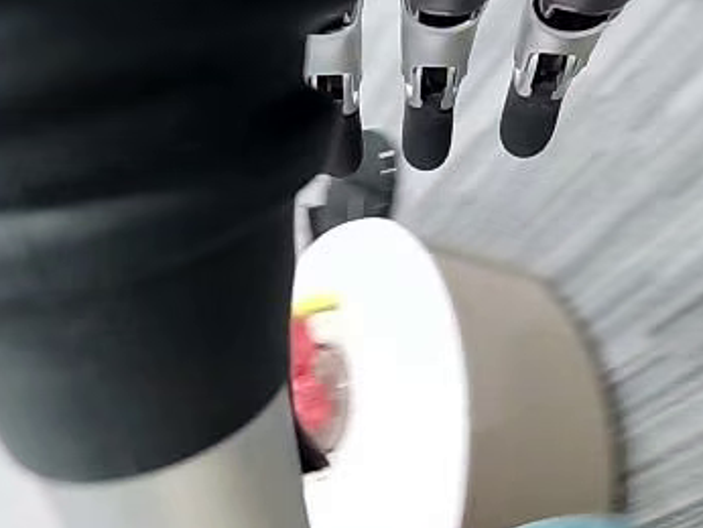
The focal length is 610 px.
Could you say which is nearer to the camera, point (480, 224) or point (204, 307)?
point (204, 307)

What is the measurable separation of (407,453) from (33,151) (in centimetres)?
69.4

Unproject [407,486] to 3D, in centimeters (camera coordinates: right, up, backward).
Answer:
(6.3, -24.2, -69.3)

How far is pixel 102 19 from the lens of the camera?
0.046 m

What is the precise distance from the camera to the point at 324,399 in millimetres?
819

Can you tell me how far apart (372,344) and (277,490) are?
733 mm

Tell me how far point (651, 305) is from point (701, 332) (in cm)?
7.4

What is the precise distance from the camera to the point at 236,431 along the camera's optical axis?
0.069 metres

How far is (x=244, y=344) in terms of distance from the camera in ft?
0.220

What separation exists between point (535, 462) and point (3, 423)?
0.681 m

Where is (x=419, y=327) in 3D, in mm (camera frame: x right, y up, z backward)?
(81, -74, -725)

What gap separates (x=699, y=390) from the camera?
2.270 feet

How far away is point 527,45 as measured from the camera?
0.138m

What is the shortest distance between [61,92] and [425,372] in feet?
2.215

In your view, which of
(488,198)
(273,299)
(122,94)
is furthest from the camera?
(488,198)

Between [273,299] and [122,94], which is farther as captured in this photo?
[273,299]

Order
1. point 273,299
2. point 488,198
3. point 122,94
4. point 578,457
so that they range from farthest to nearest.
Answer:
point 488,198 → point 578,457 → point 273,299 → point 122,94

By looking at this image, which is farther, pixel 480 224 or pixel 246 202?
pixel 480 224

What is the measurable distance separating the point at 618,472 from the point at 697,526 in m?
0.106

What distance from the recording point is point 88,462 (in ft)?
0.210

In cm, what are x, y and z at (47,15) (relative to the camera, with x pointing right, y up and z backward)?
(-2.2, 1.8, -4.5)

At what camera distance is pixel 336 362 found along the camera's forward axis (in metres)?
0.860

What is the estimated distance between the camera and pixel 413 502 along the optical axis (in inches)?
26.81
